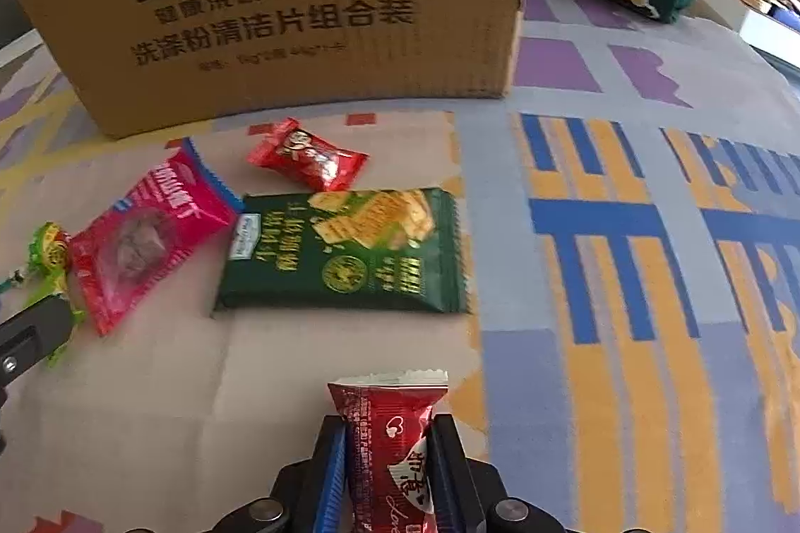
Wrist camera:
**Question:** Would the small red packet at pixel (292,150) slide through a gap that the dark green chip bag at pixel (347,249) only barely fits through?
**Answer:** yes

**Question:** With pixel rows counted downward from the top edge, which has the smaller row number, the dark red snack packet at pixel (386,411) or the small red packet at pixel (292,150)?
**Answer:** the small red packet

